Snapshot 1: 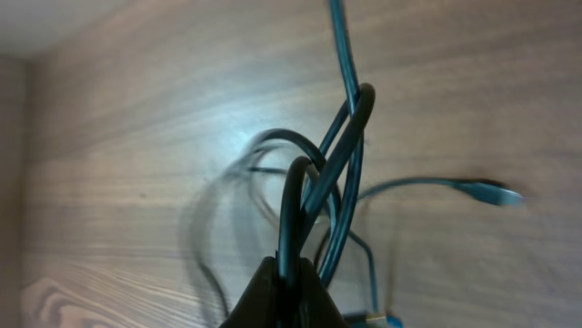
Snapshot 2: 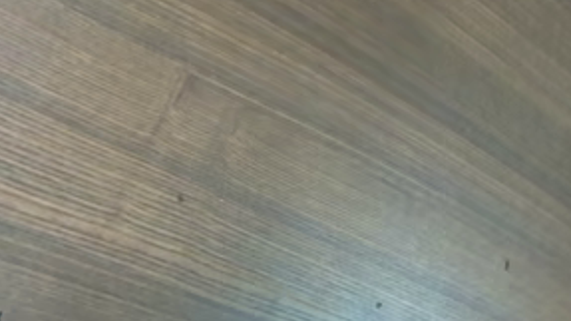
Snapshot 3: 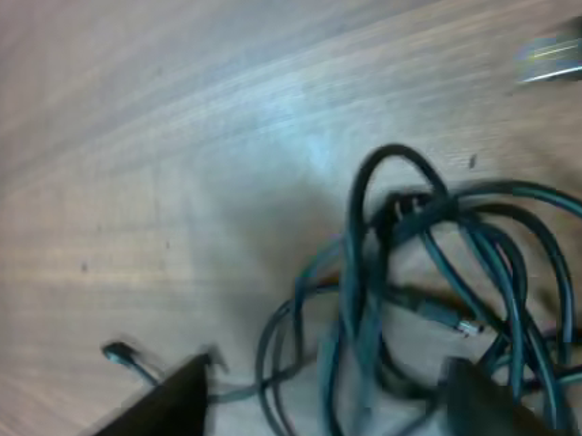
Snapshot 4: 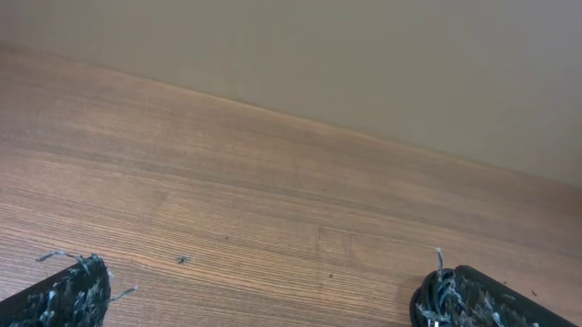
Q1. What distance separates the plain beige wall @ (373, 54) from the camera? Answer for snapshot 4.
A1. It's 57.2 cm away.

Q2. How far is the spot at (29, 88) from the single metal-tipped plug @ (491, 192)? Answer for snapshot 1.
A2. roughly 101.7 cm

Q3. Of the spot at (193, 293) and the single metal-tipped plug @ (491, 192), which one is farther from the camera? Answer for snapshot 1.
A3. The more distant is the spot at (193, 293).

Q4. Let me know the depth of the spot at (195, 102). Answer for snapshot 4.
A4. Around 56.4 cm.

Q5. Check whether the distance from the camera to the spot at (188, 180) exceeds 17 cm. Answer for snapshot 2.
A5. yes

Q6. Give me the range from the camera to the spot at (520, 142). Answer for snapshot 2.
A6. Somewhere near 45.7 cm.

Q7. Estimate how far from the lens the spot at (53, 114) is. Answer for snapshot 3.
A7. About 48.1 cm.

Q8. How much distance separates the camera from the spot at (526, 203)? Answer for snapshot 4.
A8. The spot at (526, 203) sits about 58.2 cm away.

